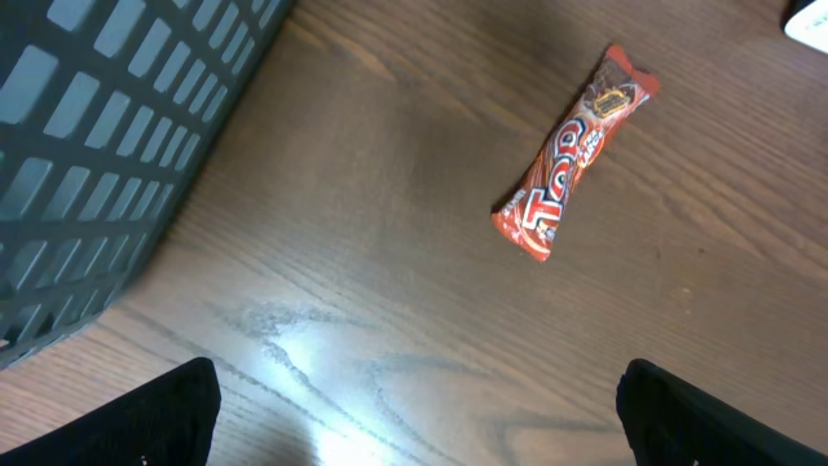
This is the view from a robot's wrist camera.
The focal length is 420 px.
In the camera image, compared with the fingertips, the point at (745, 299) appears higher.
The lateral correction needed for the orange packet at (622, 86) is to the right.
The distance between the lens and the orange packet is 334 mm.
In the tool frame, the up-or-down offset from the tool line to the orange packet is 31 mm up.
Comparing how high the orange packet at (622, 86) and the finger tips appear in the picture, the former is higher.
